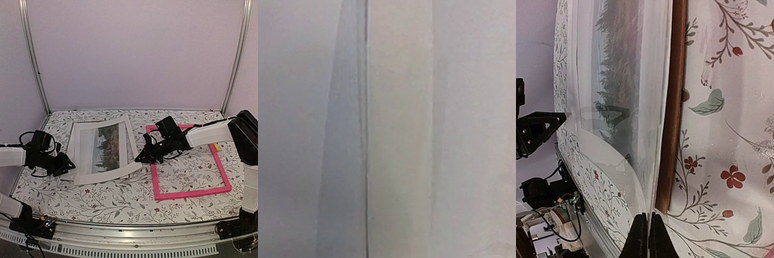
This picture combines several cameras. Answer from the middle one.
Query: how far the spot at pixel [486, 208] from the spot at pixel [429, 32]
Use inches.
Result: roughly 2.9 in
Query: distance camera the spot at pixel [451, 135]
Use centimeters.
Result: roughly 13.3 cm
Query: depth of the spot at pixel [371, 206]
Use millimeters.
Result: roughly 117 mm
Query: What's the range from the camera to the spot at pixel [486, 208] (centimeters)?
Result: roughly 14.3 cm
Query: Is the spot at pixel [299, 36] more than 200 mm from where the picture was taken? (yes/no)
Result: no
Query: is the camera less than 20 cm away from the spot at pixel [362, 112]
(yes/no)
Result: yes
